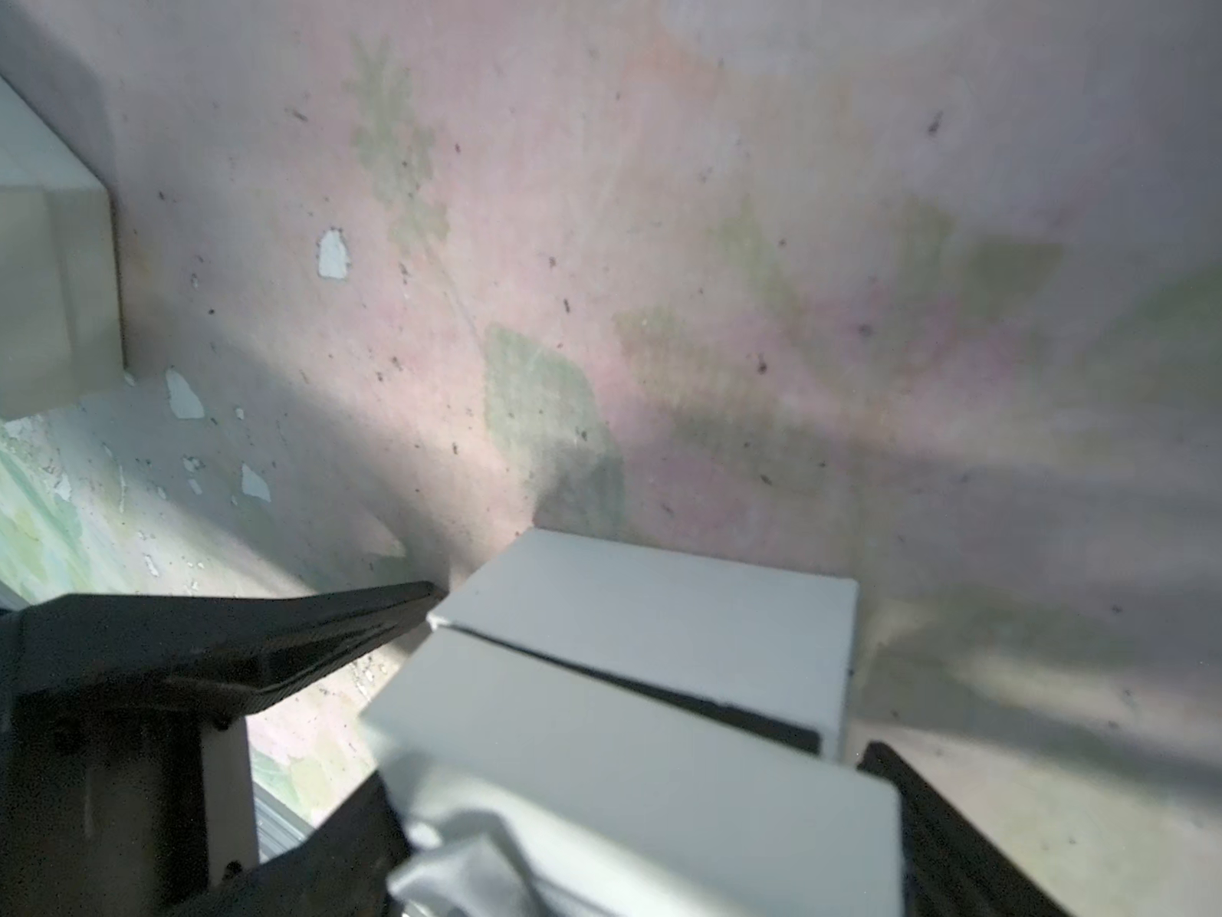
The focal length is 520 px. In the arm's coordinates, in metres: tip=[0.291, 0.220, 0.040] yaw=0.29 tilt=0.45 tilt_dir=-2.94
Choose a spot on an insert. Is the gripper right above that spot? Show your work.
Insert: at (638, 779)
Where the gripper would land: (685, 659)
Gap right in the picture ≈ 0.011 m, after correcting for the viewing angle (in raw pixels, the point is left of the landing spot)
Gap up in the picture ≈ 0.027 m, after correcting for the viewing angle (in raw pixels, the point is below the landing spot)
Picture right, in the arm's axes = (cos(yaw), sin(yaw)) = (cos(0.29), sin(0.29)) = (0.958, 0.286)
Picture up, in the arm's axes = (-sin(yaw), cos(yaw)) = (-0.286, 0.958)
Move = gap right × picture right + gap up × picture up = 0.011 × (0.958, 0.286) + 0.027 × (-0.286, 0.958) = (0.003, 0.029) m
Target = tip + move = (0.291, 0.220) + (0.003, 0.029) = (0.294, 0.249) m
Distance to move = √(0.003² + 0.029²) = 0.029 m
Lined up (within 0.02 m)? 0.029 ≥ 0.02, so no
